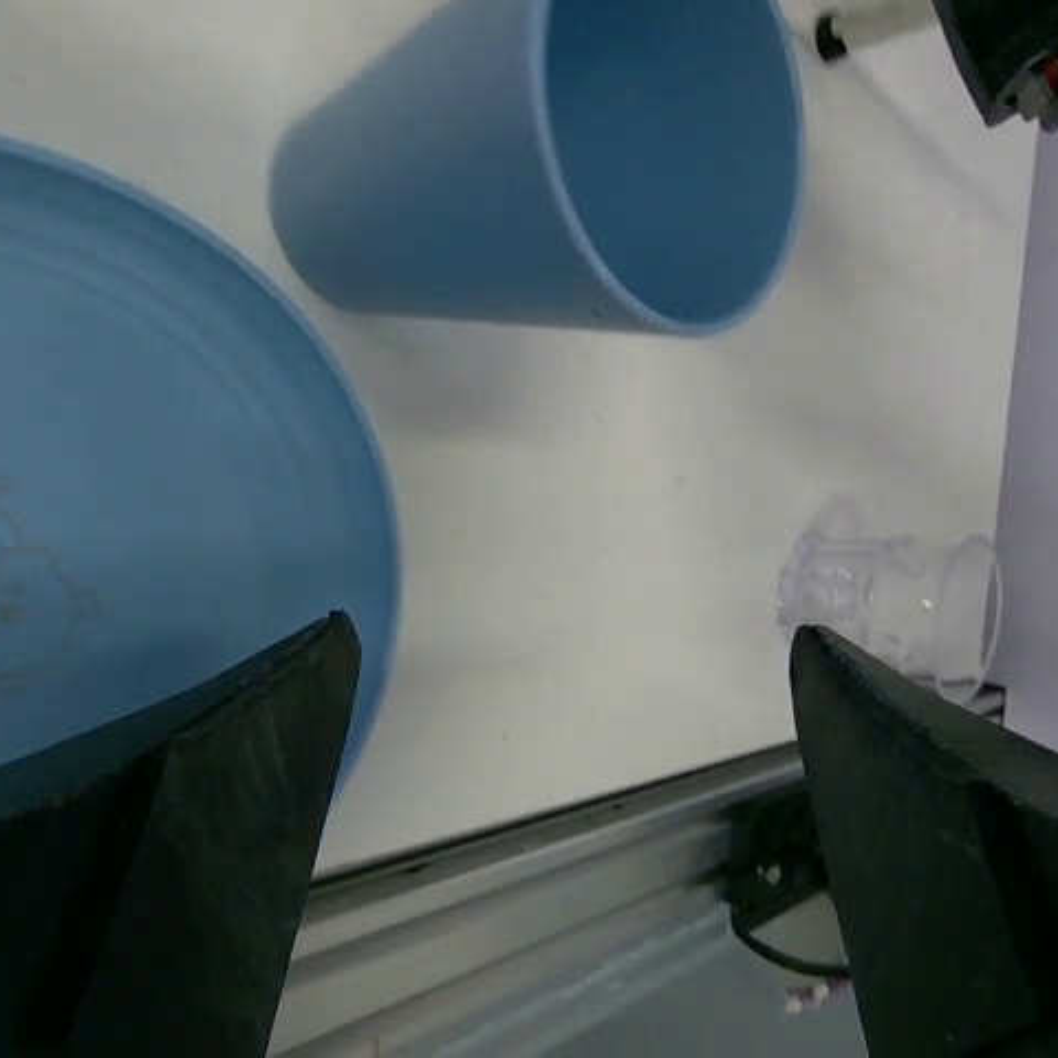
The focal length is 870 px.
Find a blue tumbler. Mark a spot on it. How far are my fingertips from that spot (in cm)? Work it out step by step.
Where the fingertips would meet: pixel (570, 638), depth ≈ 14.9 cm
Blue tumbler: pixel (556, 164), depth ≈ 15.1 cm
Forward = object depth - fingertip depth = 15.1 - 14.9 = 0.2 cm
Right of the fingertips ≈ -0.3 cm
Down from the fingertips ≈ -8.3 cm
Total distance = √(forward² + right² + down²) = √(0.2² + (-0.3)² + (-8.3)²) = 8.3 cm
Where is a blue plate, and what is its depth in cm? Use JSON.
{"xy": [146, 486], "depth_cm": 22.2}
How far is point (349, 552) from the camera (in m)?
0.255
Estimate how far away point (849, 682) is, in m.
0.115
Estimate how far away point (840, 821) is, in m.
0.119
